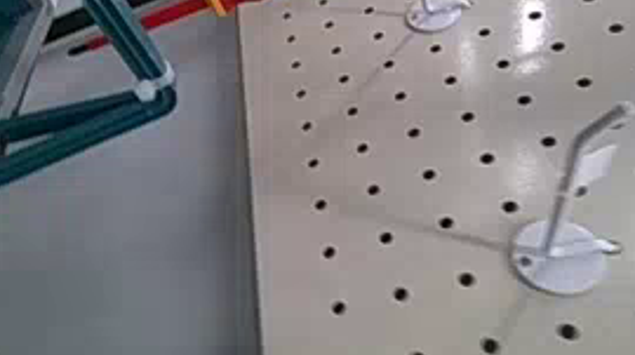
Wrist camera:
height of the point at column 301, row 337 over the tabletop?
3.0 cm.
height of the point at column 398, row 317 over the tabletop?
3.0 cm.
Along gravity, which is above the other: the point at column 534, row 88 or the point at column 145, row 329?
The point at column 534, row 88.
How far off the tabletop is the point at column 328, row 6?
2.9 cm.
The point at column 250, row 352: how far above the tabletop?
0.0 cm.
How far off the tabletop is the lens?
26.0 cm.
